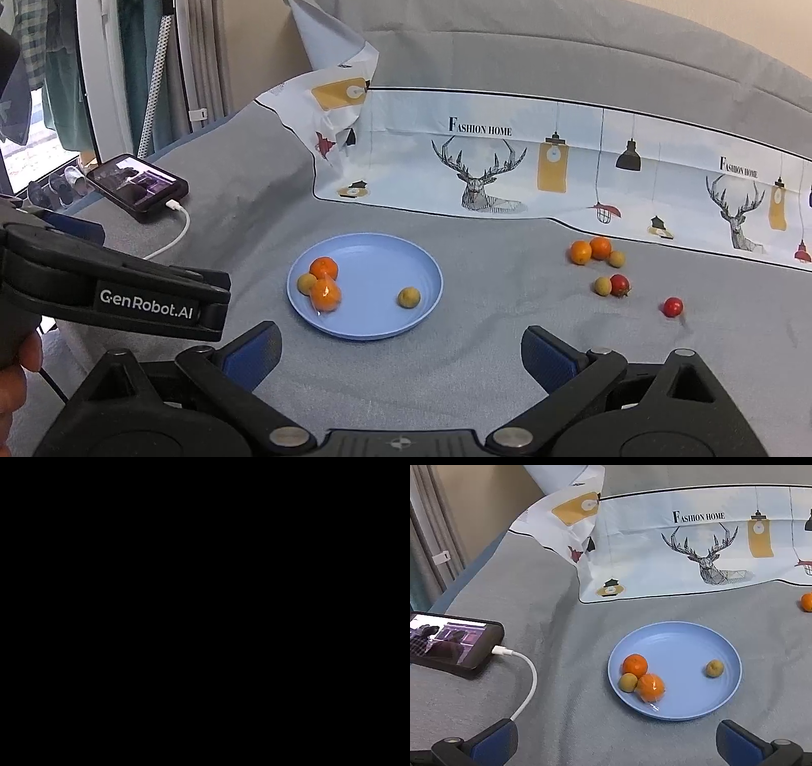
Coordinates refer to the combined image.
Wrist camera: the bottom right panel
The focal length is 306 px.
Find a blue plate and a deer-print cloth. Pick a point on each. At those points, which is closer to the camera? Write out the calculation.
Blue plate: at (713, 637), depth ≈ 48.4 cm
Deer-print cloth: at (750, 547), depth ≈ 69.8 cm
Depths: 48.4 < 69.8
Closer: blue plate
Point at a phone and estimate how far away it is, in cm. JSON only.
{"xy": [442, 645], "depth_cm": 30.1}
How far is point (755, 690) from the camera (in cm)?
41.8
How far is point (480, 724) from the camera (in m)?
0.27
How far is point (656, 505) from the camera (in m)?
0.67
